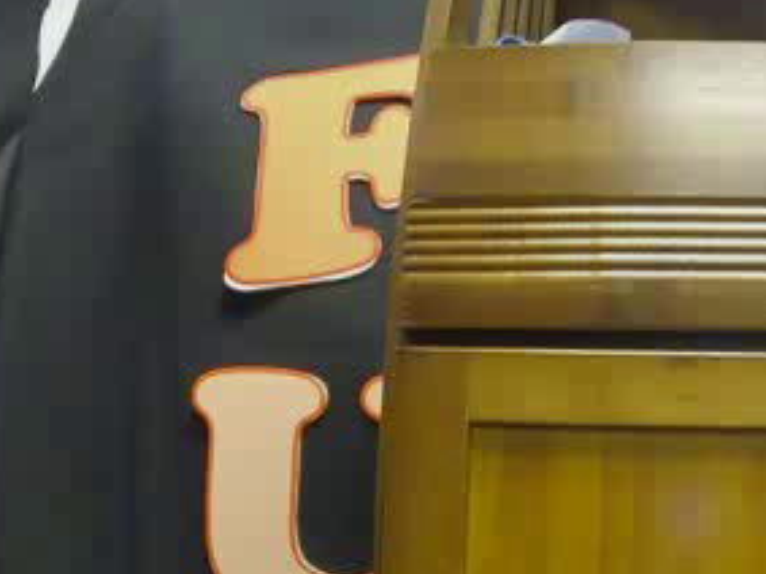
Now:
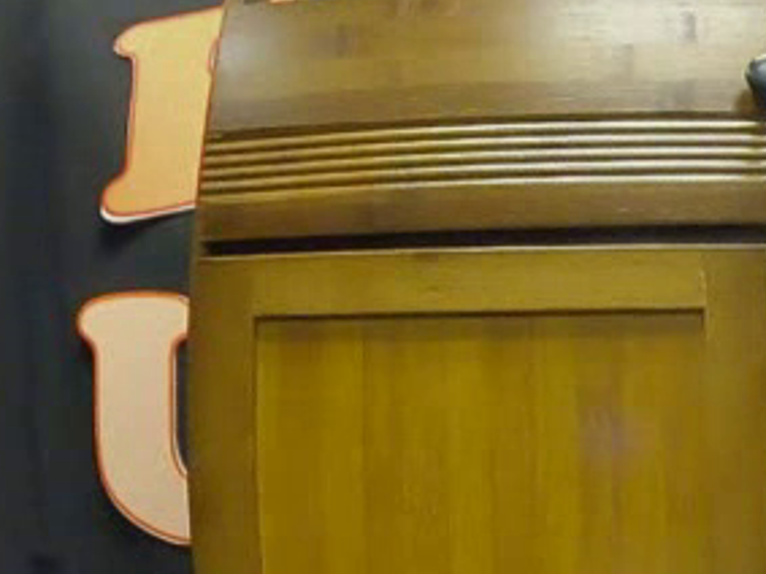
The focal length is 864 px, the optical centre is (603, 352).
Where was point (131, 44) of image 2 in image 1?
[260, 99]
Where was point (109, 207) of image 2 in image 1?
[234, 273]
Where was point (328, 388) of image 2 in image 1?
[558, 505]
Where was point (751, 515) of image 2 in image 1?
out of view
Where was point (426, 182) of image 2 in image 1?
[675, 270]
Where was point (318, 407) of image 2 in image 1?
[544, 525]
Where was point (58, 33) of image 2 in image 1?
[178, 84]
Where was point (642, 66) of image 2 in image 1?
out of view
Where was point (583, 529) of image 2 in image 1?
out of view
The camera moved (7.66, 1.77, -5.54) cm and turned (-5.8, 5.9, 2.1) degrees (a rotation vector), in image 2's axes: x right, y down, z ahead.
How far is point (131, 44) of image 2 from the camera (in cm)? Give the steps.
Same point in image 1: (260, 99)
Lens distortion: too large to triangulate
Depth ≈ 91.5 cm
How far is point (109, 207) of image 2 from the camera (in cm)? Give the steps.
Same point in image 1: (234, 273)
Lens distortion: too large to triangulate
Depth ≈ 88.8 cm
